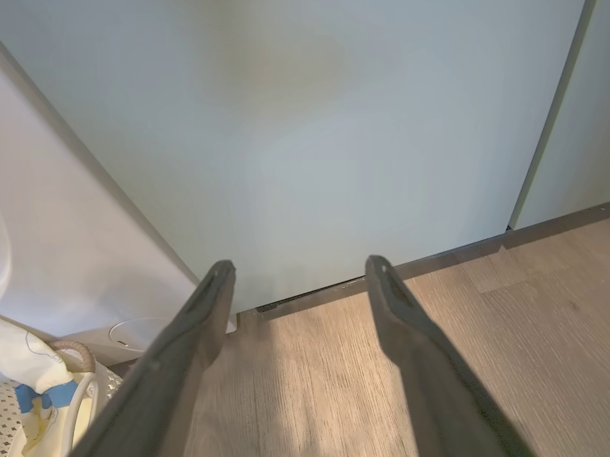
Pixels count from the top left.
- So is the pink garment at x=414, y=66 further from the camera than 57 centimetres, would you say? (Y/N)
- This image doesn't seem to have a pink garment in it.
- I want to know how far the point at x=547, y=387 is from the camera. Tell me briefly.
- Roughly 39.8 centimetres.
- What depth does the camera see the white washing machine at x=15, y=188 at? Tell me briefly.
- 25.1 centimetres, roughly.
